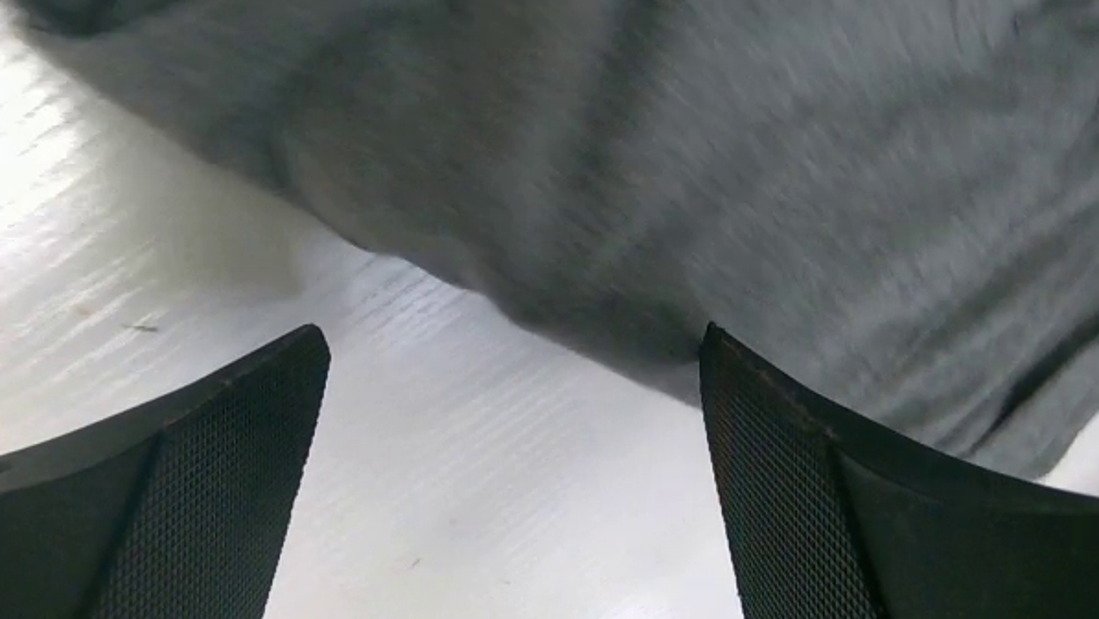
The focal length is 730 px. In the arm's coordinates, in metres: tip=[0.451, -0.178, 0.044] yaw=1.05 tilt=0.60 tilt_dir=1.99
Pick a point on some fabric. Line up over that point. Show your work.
Fabric: pixel (772, 76)
Where the gripper would land: (477, 296)
Offset right in the image ≈ 0.068 m
Offset up in the image ≈ 0.048 m
Image right, in the arm's axes = (cos(yaw), sin(yaw)) = (cos(1.05), sin(1.05)) = (0.498, 0.867)
Image up, in the arm's axes = (-sin(yaw), cos(yaw)) = (-0.867, 0.498)
Move = offset right × image right + offset up × image up = 0.068 × (0.498, 0.867) + 0.048 × (-0.867, 0.498) = (-0.008, 0.083) m
New position = tip + move = (0.451, -0.178) + (-0.008, 0.083) = (0.443, -0.095) m
Distance to move = √((-0.008)² + 0.083²) = 0.083 m
Lined up before the move (within 0.02 m)? 0.083 ≥ 0.02, so no
